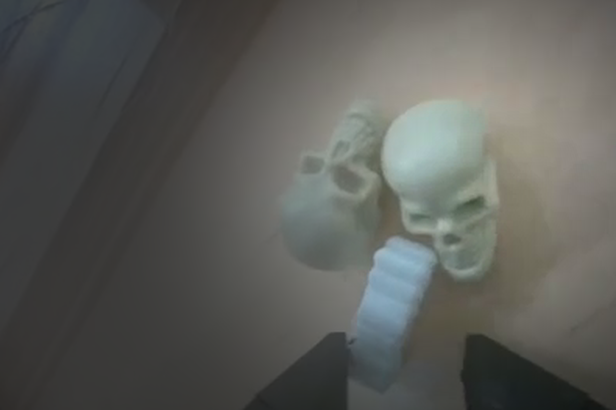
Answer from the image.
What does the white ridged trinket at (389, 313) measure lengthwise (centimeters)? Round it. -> 3
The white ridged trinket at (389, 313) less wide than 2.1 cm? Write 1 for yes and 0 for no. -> 1
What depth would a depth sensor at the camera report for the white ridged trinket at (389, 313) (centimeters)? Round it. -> 10
